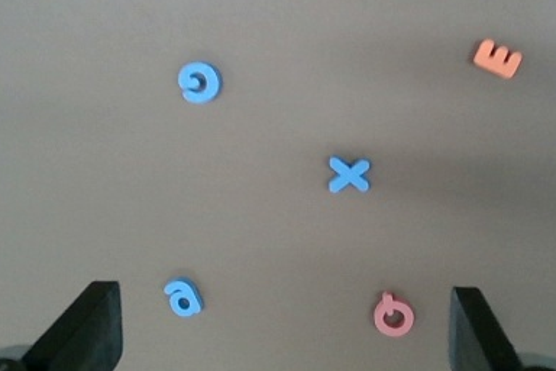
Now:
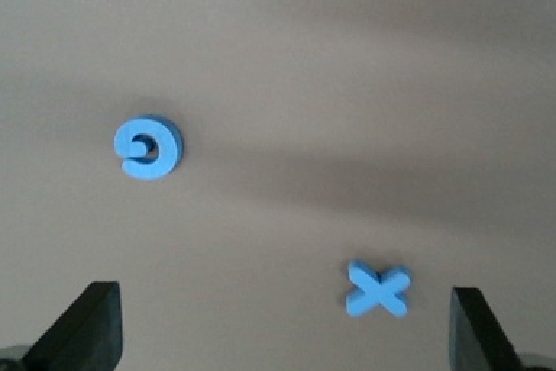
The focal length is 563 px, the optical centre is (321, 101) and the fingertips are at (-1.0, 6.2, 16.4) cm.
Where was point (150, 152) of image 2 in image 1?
[201, 85]
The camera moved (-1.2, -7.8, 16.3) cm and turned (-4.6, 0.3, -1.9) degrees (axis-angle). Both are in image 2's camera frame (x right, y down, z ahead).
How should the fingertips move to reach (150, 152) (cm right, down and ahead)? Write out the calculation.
In image 1: (201, 85)
Lens distortion: small
Without the rotation = (201, 85) rotated by (4.6, -0.3, 1.9) degrees = (199, 35)
Disparity in y = 35 − 152 = -117 px
Pixels from centre = 35 − 101 = -66 px
Depth = (focal length × move down − pixels from centre × move ahead) ÷ disparity = (563 × (-7.8) − (-66) × 16.3) ÷ (-117) = (-4391.4 − (-1075.8)) ÷ (-117) = -3315.6 ÷ (-117) = 28.3 cm
Right of the camera = (x − centre x) × depth ÷ focal length = (150 − 321) × 28.3 ÷ 563 = -8.6 cm
Down from the camera = (y − centre y) × depth ÷ focal length = (152 − 101) × 28.3 ÷ 563 = 2.6 cm
Offset = (right, down, depth) − fingertips = (-8.6, 2.6, 28.3) − (-1.0, 6.2, 16.4) = (-7.6, -3.6, 11.9) cm
Would closing now pinch that exact spot? no
